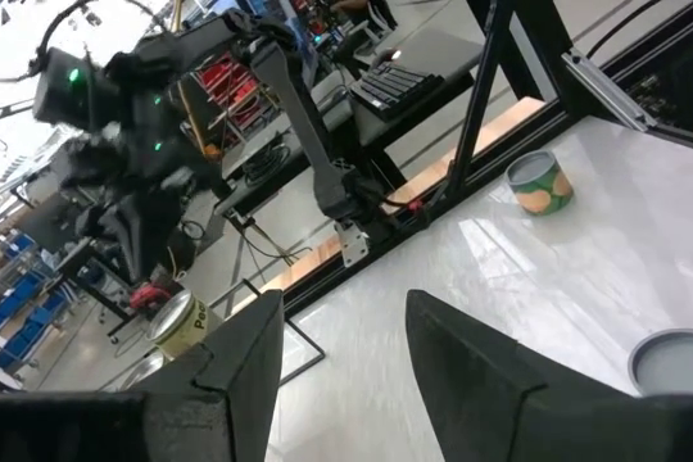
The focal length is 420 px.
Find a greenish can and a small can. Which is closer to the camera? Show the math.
Greenish can: at (537, 179), depth ≈ 50.8 cm
Small can: at (182, 322), depth ≈ 41.5 cm
Depths: 41.5 < 50.8
Closer: small can
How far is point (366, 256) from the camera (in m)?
0.719
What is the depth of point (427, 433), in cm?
42.4
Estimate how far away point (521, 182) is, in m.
0.521
